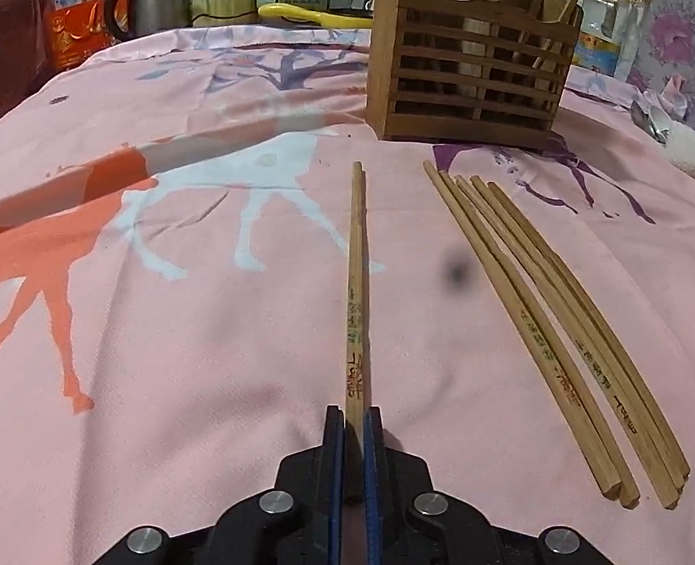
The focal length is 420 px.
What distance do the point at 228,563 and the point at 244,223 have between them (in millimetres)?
164

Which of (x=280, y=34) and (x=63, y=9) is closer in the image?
(x=280, y=34)

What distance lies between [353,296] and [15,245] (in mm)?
183

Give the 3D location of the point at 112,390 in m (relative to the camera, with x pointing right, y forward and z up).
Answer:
(-0.080, 0.124, -0.035)

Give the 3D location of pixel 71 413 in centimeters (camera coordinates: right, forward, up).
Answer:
(-9.3, 11.4, -4.2)

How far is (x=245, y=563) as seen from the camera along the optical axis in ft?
0.191

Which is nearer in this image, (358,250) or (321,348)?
(321,348)

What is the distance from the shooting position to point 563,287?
0.184m

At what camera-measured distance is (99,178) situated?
0.215 metres

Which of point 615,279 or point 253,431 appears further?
point 615,279

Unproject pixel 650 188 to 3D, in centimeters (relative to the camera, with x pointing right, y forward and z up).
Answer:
(26.9, 30.1, 9.0)

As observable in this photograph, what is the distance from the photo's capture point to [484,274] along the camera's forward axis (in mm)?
188

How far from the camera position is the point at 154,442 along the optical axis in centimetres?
11.2

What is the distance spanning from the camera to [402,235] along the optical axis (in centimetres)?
20.4

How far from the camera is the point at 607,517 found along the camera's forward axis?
0.334 ft

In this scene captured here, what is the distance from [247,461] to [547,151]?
330mm

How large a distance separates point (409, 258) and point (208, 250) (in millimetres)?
91

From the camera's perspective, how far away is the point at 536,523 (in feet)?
0.334

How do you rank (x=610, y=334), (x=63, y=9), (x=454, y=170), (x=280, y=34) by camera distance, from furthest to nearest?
(x=63, y=9) → (x=280, y=34) → (x=454, y=170) → (x=610, y=334)

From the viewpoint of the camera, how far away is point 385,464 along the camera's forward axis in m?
0.093

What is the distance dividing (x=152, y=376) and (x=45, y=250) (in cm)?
11.0

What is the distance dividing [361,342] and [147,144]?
188 millimetres

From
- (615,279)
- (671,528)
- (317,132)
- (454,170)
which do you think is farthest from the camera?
(317,132)
